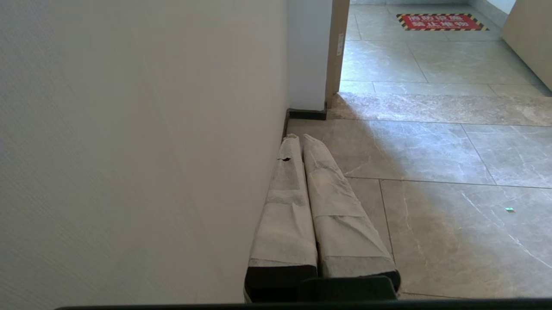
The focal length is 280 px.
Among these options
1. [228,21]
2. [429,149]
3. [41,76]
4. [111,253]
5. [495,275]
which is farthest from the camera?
[429,149]

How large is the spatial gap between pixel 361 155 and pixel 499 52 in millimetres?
1441

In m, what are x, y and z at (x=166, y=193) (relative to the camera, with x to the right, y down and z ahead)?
(-0.091, 0.028, 0.235)

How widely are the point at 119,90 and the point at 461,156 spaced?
4.080 ft

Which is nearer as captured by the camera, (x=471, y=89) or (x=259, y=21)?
(x=259, y=21)

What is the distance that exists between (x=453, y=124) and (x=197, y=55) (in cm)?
130.6

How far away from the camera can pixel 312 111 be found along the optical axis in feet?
4.258

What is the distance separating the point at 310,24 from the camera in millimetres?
1056

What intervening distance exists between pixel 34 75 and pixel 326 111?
1.262 m

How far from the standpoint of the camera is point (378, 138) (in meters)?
1.198

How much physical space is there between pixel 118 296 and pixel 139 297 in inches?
1.04

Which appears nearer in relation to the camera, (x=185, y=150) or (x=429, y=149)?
(x=185, y=150)

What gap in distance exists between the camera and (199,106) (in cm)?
29.5

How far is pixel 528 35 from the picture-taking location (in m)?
1.619

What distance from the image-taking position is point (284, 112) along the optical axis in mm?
1163

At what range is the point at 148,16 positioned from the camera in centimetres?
19.7

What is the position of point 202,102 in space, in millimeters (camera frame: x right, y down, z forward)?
(-78, -61, 302)

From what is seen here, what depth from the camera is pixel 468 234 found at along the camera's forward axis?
33.60 inches

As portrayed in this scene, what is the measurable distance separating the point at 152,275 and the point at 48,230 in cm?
10.8

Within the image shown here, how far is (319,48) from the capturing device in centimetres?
110.9

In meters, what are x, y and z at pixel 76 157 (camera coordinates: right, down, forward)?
(-0.100, -0.001, 0.142)

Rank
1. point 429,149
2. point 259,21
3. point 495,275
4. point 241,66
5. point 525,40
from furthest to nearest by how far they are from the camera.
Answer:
point 525,40 → point 429,149 → point 495,275 → point 259,21 → point 241,66

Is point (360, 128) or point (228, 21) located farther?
point (360, 128)
